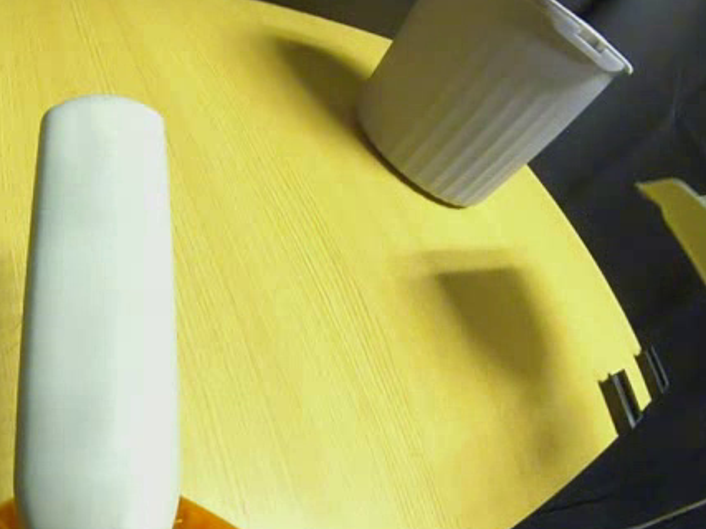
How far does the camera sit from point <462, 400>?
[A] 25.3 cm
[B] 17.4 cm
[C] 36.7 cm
[C]
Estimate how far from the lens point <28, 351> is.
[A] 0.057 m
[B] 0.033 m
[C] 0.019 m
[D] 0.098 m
[D]
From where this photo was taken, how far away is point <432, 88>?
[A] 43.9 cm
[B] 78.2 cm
[A]
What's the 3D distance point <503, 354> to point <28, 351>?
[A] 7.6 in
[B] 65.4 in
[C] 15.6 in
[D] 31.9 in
[C]
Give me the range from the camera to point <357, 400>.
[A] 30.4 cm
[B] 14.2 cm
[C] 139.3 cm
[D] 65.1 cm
[A]
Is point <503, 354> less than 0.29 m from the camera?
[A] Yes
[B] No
[B]
